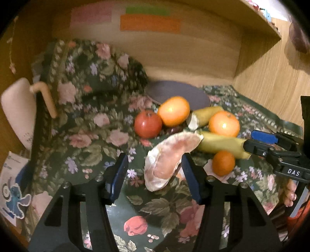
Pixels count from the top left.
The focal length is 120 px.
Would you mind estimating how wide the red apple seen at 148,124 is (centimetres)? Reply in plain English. That'd be about 5 cm.
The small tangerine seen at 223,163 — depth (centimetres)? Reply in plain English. Estimated at 14 cm.
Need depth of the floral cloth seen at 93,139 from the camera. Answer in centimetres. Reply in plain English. It's about 18 cm away.
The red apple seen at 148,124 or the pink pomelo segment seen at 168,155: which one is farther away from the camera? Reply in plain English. The red apple, it's more distant.
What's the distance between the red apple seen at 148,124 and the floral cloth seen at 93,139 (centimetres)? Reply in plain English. About 10 cm, straight-line.
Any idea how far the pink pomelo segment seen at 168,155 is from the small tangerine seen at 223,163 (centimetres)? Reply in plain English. That's roughly 8 cm.
